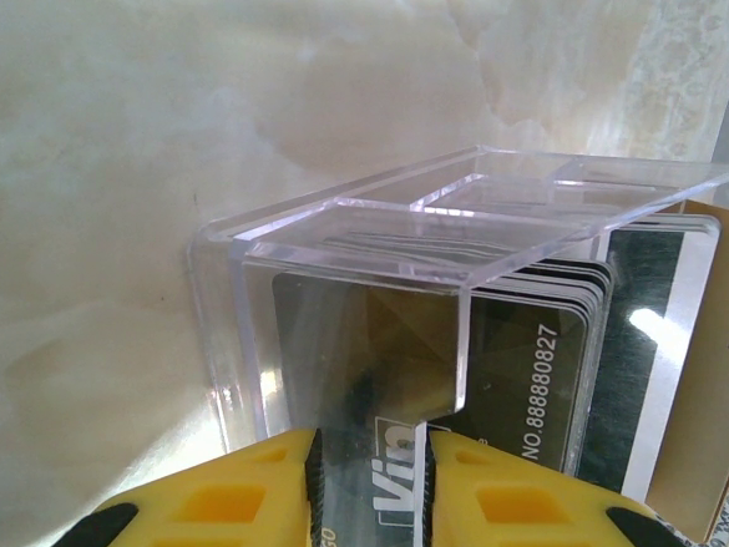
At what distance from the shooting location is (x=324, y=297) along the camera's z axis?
0.272ft

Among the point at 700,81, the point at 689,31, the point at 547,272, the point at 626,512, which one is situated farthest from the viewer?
the point at 700,81

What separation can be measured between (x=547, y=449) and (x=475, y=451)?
1.4 centimetres

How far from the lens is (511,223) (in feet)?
0.307

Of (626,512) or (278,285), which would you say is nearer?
(626,512)

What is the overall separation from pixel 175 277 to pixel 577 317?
67 mm

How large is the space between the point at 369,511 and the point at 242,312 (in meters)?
0.049

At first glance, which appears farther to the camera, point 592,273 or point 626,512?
point 592,273

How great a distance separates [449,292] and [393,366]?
18 millimetres

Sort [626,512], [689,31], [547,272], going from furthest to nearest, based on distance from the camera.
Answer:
1. [689,31]
2. [547,272]
3. [626,512]

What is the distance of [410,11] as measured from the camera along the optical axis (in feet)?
0.361

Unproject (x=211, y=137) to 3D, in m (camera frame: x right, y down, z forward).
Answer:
(-0.026, -0.023, 0.083)

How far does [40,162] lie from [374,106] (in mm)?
67

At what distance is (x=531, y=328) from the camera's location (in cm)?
7.7

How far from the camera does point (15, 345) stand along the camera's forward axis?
70 millimetres

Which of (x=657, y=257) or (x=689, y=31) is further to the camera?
(x=689, y=31)

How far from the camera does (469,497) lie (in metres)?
0.066

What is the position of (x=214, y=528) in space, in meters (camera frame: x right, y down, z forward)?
(-0.018, 0.031, 0.058)

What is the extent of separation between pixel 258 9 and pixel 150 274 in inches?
1.92

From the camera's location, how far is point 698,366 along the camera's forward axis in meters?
0.105

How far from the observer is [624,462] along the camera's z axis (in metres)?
0.105

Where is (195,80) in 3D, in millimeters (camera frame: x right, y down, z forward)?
(-27, -31, 79)

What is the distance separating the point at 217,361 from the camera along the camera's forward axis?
0.097 m
